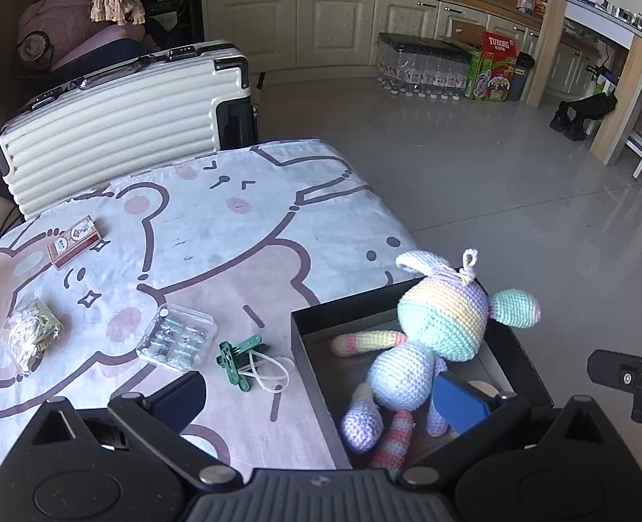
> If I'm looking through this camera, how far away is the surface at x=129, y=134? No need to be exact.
About 492 millimetres from the camera.
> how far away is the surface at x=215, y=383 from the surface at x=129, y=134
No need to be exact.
That's roughly 441 millimetres.
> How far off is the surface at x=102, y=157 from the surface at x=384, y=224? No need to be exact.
484 millimetres
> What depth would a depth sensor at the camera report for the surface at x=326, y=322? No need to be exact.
Roughly 322 millimetres from the viewpoint.
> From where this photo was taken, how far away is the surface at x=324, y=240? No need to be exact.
Approximately 451 millimetres.
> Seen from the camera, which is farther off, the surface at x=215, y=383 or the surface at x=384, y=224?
The surface at x=384, y=224 is the more distant one.
